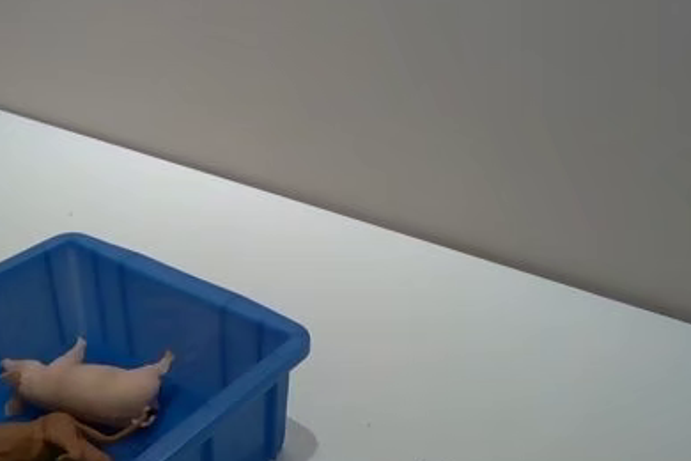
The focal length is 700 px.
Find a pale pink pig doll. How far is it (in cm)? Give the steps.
Pixel: (112, 396)
Opposite edges: (3, 370), (158, 389)
Size in pixels = √((158 - 3)² + (389 - 370)²) = 156 px
Real size ≈ 8.5 cm
Depth = focal length × real size / size in pixels = 700 × 8.5 / 156 = 38.1 cm
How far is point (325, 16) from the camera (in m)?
0.541
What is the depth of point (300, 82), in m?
0.581
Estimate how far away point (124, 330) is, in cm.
41.9
